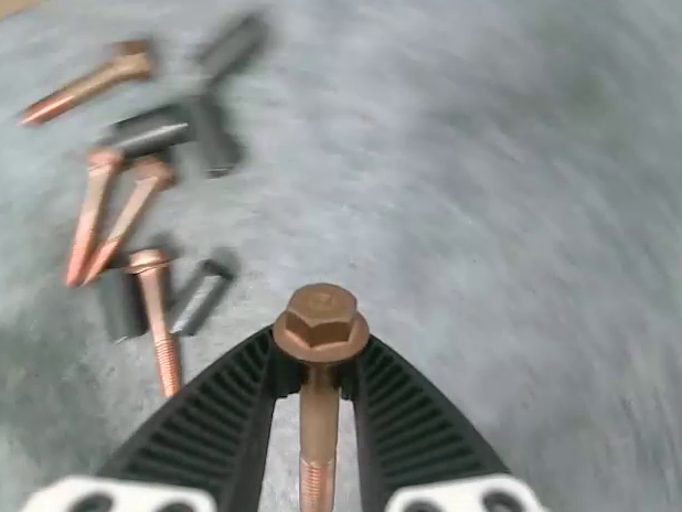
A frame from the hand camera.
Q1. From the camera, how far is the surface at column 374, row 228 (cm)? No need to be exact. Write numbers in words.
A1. twenty-three centimetres

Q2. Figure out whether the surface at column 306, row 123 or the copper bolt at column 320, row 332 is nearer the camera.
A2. the copper bolt at column 320, row 332

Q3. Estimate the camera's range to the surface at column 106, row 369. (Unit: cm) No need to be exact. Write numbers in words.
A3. twenty-six centimetres

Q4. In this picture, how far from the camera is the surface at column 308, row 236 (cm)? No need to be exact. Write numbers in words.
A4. twenty-four centimetres

